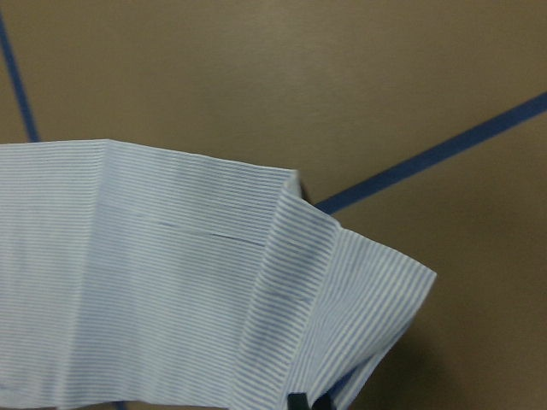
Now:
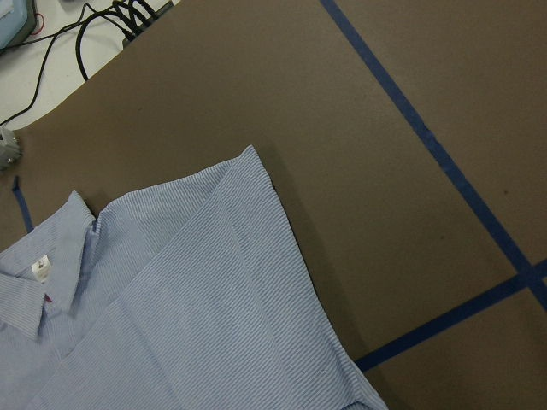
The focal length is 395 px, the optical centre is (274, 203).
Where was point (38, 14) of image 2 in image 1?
out of view
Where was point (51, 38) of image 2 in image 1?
out of view
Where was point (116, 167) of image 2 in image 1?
out of view
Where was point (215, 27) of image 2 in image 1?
out of view
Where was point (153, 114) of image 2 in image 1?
out of view
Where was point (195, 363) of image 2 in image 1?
out of view
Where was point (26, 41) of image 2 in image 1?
out of view
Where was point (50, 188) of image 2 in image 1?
out of view
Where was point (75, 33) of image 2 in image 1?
out of view
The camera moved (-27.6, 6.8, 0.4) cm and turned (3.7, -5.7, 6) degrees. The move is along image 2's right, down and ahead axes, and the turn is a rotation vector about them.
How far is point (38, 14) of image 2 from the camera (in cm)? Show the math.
In image 1: out of view, so can't triangulate
Estimated depth ≈ 67.1 cm
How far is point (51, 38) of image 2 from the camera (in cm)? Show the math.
In image 1: out of view, so can't triangulate
Estimated depth ≈ 64.9 cm
